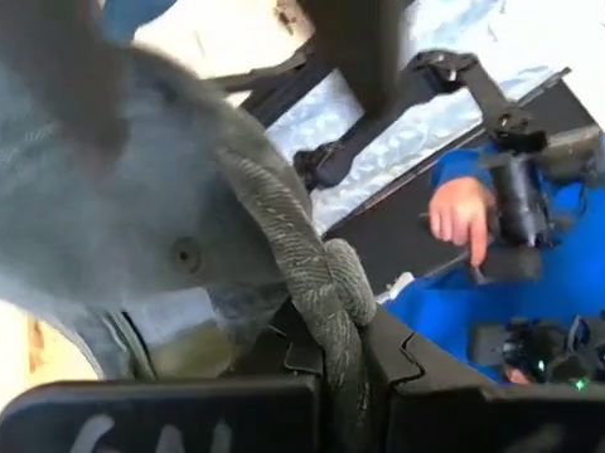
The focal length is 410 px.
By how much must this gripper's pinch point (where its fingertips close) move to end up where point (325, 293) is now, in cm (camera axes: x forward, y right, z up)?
(-2.8, -0.5, 0.7)

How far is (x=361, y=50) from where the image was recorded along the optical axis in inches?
3.76

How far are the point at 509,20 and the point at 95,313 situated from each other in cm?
265.3

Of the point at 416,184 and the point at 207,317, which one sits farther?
the point at 416,184

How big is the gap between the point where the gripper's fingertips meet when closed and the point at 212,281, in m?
0.033

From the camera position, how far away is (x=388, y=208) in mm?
2434

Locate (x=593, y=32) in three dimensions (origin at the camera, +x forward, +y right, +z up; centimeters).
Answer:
(205.3, 146.2, 98.0)

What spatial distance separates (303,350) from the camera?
6.7cm

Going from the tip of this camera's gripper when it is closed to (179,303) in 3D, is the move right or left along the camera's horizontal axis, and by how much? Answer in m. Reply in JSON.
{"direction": "left", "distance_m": 0.042}

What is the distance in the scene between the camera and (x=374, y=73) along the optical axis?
3.72 inches

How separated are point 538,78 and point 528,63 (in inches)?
3.93

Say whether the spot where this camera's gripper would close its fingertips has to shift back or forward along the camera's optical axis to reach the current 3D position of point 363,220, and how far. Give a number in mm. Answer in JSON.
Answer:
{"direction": "forward", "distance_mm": 2400}

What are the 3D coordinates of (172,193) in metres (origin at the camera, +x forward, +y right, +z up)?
(0.102, -0.033, 0.008)

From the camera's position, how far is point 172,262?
0.347ft

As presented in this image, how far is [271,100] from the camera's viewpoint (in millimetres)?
638

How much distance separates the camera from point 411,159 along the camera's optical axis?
7.995 ft

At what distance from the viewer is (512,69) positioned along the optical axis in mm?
2181

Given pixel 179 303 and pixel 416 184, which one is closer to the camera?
pixel 179 303

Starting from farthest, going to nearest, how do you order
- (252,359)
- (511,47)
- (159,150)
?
(511,47) > (159,150) > (252,359)

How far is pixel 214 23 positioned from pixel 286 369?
388.4cm

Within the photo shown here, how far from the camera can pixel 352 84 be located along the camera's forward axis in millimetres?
98

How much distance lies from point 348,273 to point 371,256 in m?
2.391

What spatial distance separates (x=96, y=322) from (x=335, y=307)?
0.222 feet

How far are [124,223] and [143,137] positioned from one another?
23 millimetres

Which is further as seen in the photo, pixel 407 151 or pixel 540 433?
pixel 407 151

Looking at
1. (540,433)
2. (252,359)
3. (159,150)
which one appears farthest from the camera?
(159,150)

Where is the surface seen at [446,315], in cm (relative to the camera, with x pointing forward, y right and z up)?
(73.3, 25.9, -16.0)
